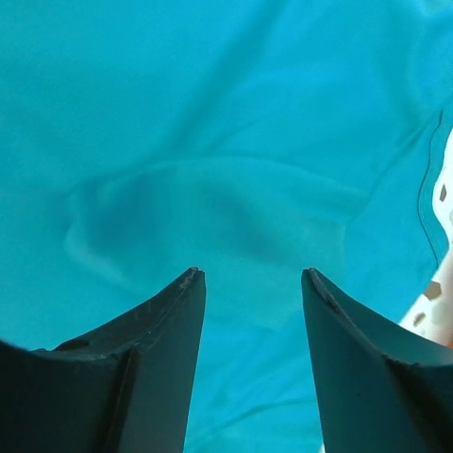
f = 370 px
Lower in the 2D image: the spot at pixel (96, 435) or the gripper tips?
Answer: The spot at pixel (96, 435) is lower in the 2D image.
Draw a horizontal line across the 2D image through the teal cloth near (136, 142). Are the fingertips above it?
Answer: No.
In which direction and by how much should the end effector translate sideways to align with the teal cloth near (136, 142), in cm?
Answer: 5.7 centimeters left, approximately.
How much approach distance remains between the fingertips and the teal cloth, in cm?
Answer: 6.8 centimeters from the fingertips.
